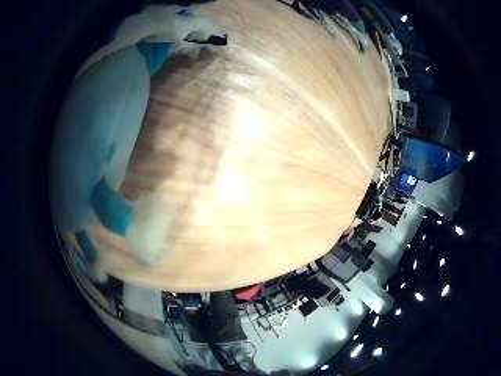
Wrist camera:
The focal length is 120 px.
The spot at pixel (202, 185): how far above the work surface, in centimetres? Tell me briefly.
It's 0.0 cm up.
